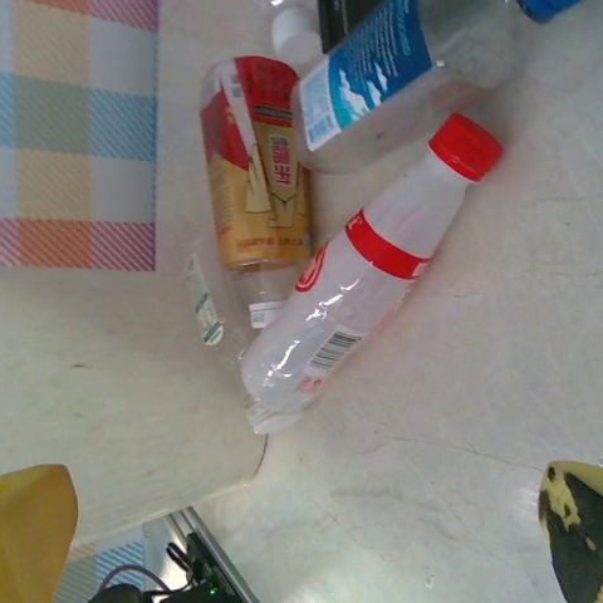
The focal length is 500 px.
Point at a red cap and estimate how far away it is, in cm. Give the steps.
Pixel: (466, 147)
Edge pixels: (441, 127), (491, 167)
Apparent size = √((491 − 441)² + (167 − 127)²) = 64 px
True size ≈ 2.9 cm
Distance from the camera = focal length × true size ÷ apparent size = 500 × 2.9 ÷ 64 = 22.7 cm
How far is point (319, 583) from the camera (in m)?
0.38
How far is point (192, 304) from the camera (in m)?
0.41
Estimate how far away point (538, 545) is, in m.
0.22
